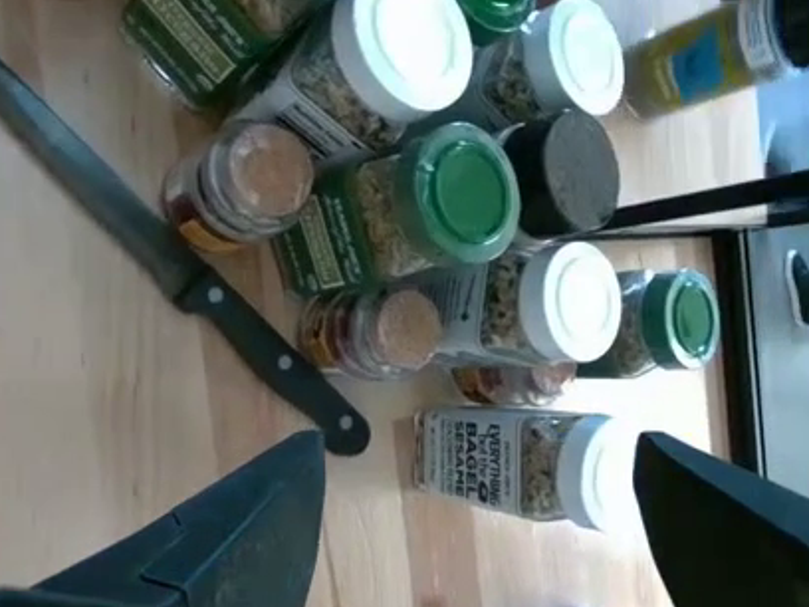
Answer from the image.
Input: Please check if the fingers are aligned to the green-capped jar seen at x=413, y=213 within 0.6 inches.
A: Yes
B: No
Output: B: No
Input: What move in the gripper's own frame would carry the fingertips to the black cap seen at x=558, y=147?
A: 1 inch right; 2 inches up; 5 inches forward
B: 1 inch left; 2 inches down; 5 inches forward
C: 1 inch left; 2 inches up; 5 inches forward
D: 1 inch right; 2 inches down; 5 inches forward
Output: A: 1 inch right; 2 inches up; 5 inches forward
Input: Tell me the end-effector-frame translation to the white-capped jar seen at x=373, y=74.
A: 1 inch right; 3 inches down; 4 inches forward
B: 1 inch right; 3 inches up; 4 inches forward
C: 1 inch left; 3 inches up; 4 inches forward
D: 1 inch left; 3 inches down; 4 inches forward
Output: C: 1 inch left; 3 inches up; 4 inches forward
